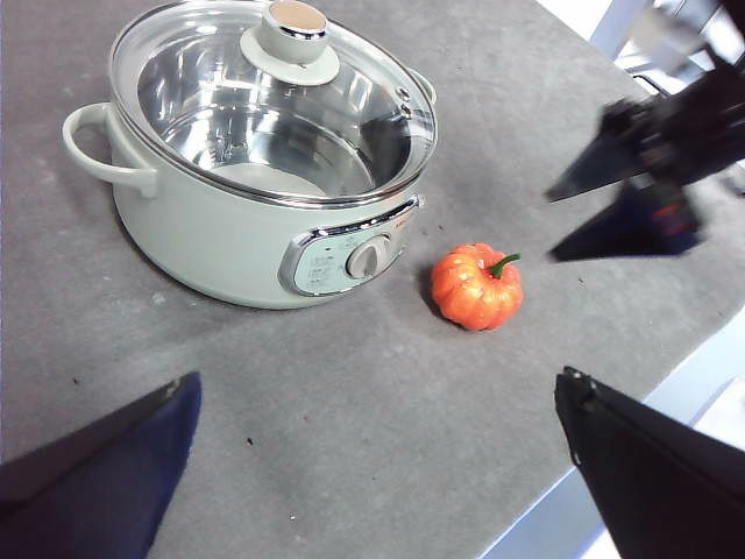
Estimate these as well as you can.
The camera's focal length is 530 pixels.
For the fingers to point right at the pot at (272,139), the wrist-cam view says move up.
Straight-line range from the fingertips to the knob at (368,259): 280 millimetres.
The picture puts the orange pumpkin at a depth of 462 millimetres.
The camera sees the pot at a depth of 498 millimetres.
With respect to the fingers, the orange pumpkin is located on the right.
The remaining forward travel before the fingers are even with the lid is 392 millimetres.
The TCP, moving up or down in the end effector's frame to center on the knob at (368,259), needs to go 56 millimetres down.
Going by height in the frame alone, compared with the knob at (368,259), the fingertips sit lower.
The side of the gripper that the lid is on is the left.
